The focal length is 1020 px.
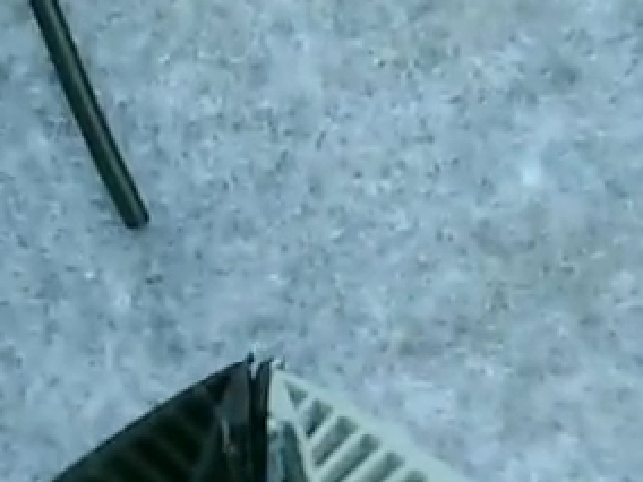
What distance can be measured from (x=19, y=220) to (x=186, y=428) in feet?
0.145

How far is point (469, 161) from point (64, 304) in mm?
59

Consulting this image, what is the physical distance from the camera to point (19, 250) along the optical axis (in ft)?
0.466

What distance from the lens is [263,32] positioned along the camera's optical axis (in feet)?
0.447

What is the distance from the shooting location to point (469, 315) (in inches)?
5.15

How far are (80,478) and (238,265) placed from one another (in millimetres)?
41

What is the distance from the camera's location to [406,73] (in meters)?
0.133

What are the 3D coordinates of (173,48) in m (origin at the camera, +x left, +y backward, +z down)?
(0.020, -0.138, -0.026)

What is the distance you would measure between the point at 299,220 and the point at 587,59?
1.64 inches

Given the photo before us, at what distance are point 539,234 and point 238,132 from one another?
42 mm

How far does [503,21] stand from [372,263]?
0.035 meters

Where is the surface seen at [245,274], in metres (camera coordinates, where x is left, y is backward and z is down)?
(0.010, -0.136, 0.005)

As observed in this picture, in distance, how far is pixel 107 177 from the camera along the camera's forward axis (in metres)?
0.137

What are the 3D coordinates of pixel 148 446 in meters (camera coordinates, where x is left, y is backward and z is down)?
(0.019, -0.112, 0.023)

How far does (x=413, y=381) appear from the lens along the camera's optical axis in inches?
5.20

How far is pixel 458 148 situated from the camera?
0.131m

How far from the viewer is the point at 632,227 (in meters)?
0.127

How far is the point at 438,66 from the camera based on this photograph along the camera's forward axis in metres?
0.132
